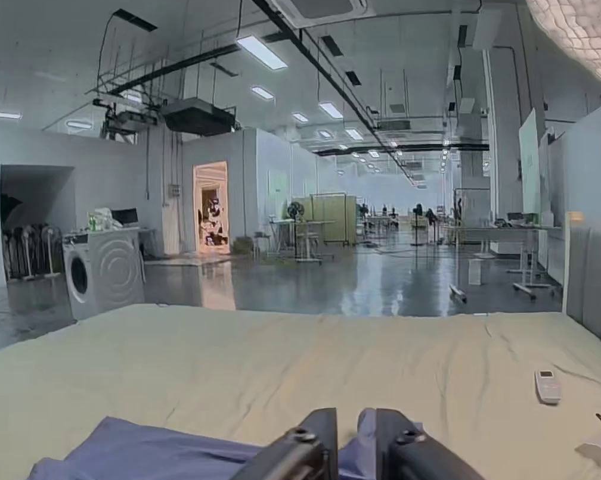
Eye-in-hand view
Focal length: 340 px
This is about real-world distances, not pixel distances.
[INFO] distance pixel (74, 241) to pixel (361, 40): 7.150m
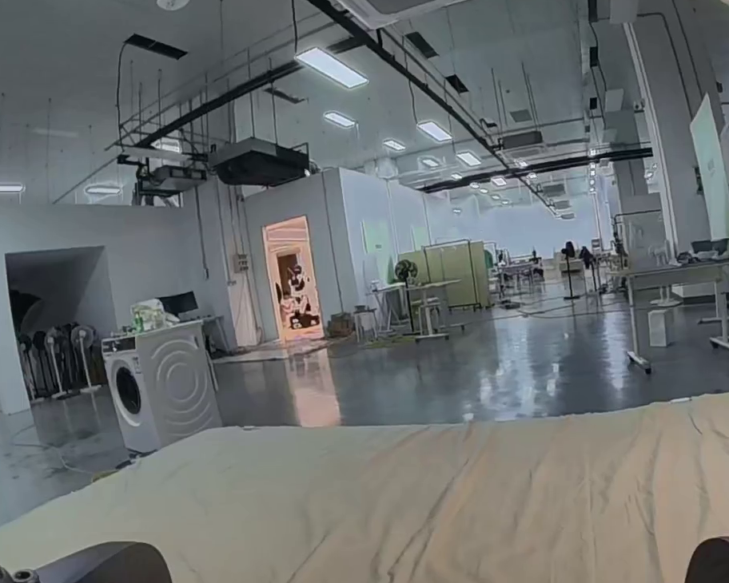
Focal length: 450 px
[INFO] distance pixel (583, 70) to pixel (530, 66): 1.116m
